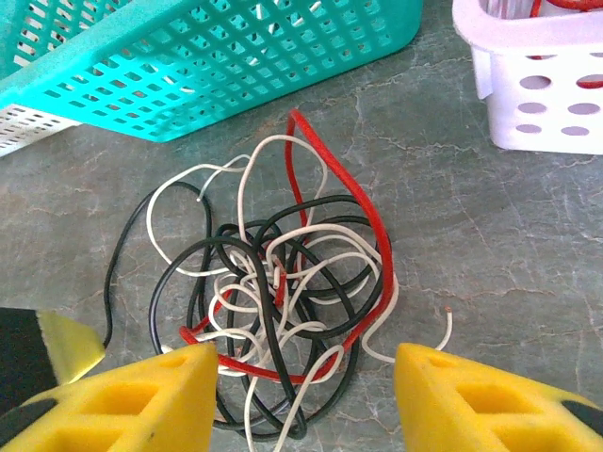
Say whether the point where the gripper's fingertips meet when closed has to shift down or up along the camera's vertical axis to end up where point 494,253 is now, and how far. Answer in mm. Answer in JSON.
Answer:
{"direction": "up", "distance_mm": 22}

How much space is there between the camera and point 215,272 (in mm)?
204

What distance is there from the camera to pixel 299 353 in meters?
0.177

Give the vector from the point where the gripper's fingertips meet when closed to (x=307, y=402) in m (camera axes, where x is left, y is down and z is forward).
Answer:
(-0.001, 0.047, 0.074)

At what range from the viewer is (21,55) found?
21.3 centimetres

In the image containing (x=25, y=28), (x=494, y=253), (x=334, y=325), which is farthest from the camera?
(x=25, y=28)

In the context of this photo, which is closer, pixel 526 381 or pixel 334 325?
pixel 526 381

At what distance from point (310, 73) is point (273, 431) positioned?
0.611 ft

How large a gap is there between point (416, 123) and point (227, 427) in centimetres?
17.6

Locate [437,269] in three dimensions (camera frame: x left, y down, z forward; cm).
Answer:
(-5.8, 2.1, 16.1)

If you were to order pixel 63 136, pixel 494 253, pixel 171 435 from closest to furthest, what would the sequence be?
pixel 171 435 < pixel 494 253 < pixel 63 136

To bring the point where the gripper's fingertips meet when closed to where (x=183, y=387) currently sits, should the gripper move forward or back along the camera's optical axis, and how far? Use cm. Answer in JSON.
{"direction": "back", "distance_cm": 2.3}

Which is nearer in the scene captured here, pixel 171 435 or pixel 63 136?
pixel 171 435

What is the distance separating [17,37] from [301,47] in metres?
0.171

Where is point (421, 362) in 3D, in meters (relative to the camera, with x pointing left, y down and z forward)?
(-0.025, 0.030, 0.078)

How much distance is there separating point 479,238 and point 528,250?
19 mm

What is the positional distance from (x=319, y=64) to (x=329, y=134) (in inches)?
1.48

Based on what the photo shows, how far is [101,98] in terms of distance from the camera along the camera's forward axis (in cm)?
19.1

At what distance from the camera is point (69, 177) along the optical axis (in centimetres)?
31.6

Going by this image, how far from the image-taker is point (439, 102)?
186mm

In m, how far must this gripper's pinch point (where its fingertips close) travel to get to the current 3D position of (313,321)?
0.082

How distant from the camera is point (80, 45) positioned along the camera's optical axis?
0.475 feet

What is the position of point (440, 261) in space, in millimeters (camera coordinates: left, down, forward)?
(-60, 17, 162)

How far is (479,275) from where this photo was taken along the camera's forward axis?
0.153 metres

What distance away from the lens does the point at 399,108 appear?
0.639 ft

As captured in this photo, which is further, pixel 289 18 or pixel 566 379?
pixel 289 18

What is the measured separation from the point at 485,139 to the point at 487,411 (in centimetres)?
13.2
